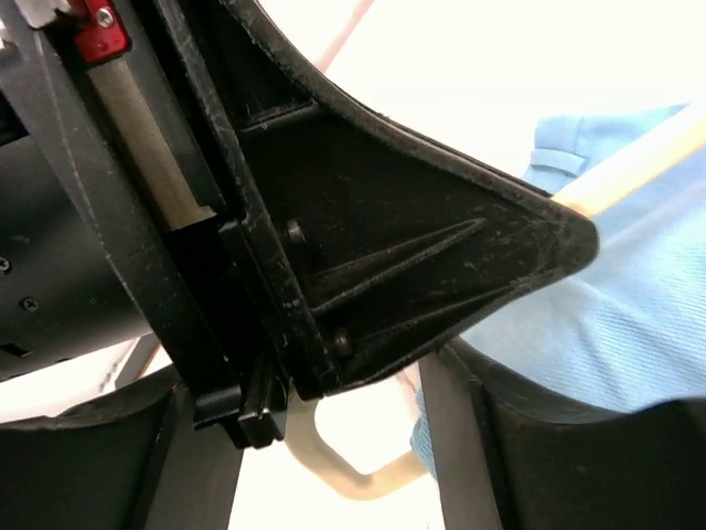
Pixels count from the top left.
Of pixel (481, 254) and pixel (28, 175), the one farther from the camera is pixel (481, 254).
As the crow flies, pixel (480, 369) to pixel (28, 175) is 9 cm.
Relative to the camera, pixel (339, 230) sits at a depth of 10 cm.
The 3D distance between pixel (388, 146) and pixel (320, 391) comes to 6 cm.
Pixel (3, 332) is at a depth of 9 cm.
